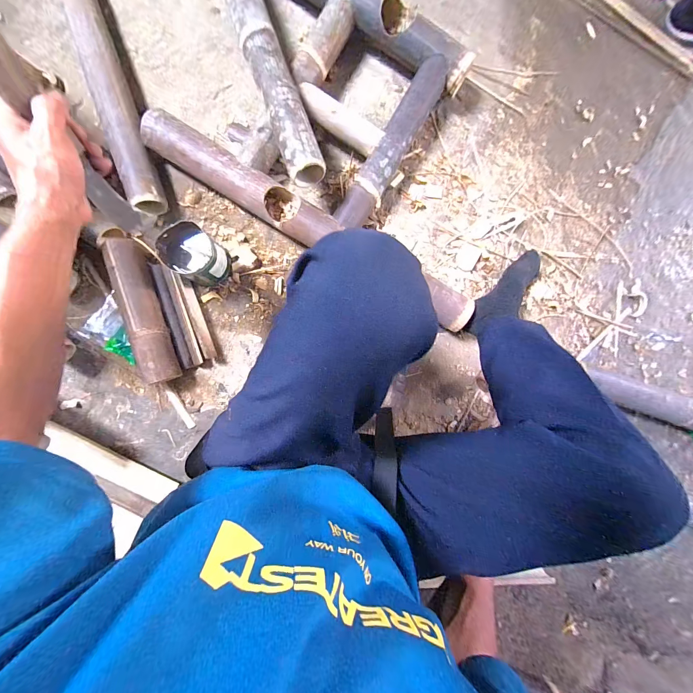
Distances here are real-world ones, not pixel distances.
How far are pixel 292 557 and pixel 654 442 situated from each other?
93.8 cm

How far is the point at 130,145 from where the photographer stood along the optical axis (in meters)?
0.58

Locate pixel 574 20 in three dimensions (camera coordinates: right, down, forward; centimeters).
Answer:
(53.3, -76.2, 68.2)

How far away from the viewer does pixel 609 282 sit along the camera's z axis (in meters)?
0.69

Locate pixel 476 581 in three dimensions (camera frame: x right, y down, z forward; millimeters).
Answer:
(188, 340, 422)

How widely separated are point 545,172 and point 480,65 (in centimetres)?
29.2

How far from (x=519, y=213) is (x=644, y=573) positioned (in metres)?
0.91

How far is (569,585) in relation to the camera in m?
0.69

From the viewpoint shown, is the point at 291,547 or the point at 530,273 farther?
the point at 530,273

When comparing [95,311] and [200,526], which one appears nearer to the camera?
[200,526]

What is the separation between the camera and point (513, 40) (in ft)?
2.24

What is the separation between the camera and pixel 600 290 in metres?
0.69

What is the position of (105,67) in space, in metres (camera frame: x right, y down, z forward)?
(-0.472, -0.547, 0.571)

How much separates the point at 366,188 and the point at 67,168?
467 mm

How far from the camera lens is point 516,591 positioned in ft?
2.23

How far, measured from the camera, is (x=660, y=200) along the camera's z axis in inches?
27.19

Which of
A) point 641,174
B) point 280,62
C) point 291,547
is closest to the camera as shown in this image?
point 291,547

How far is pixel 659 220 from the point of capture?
27.09 inches

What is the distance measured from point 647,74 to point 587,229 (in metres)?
0.40

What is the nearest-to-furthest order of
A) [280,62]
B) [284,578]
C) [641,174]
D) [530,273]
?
1. [284,578]
2. [280,62]
3. [530,273]
4. [641,174]

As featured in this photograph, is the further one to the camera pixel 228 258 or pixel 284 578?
pixel 228 258

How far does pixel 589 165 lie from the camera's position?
0.70m

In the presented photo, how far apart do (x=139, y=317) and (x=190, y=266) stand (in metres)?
0.14
